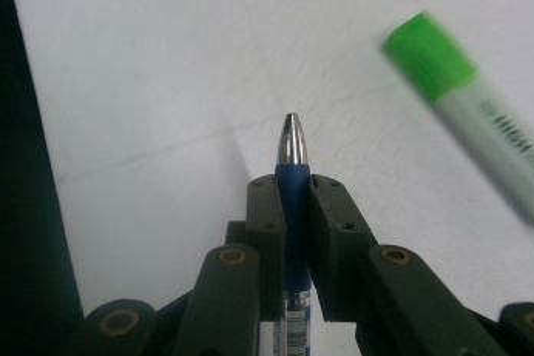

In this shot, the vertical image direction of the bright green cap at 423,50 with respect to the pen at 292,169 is up.
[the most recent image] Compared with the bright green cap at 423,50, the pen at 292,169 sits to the left in the photo.
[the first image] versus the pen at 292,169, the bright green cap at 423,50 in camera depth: farther
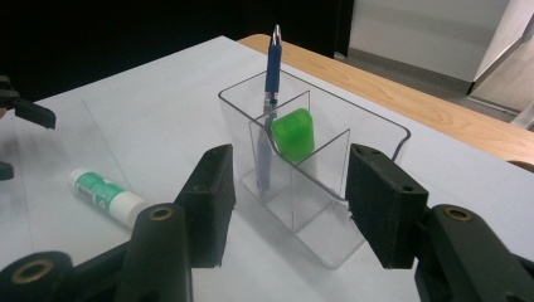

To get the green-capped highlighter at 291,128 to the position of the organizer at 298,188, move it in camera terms 0.2 inches to the right, 1.4 inches down and 0.9 inches forward.
